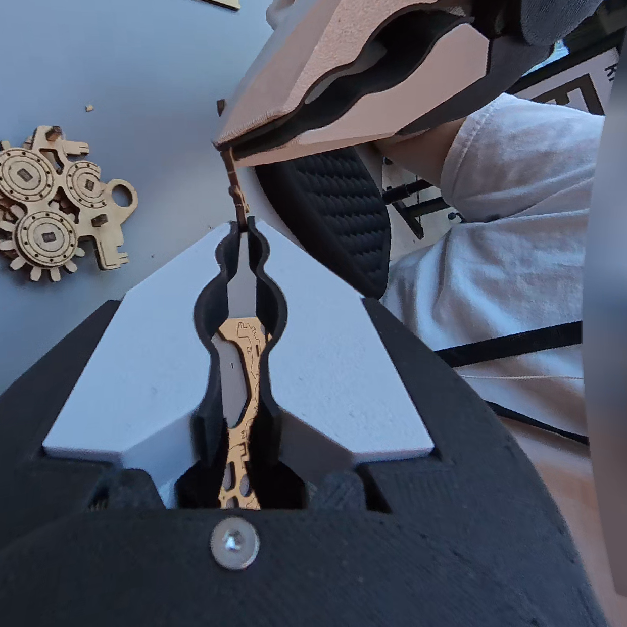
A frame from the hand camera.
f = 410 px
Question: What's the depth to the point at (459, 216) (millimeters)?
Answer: 3294

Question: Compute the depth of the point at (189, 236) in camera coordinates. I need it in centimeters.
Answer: 19

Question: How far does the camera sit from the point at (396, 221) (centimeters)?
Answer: 274

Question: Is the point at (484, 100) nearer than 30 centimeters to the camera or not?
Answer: yes

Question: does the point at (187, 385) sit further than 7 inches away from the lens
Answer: no

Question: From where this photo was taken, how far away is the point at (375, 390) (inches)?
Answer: 3

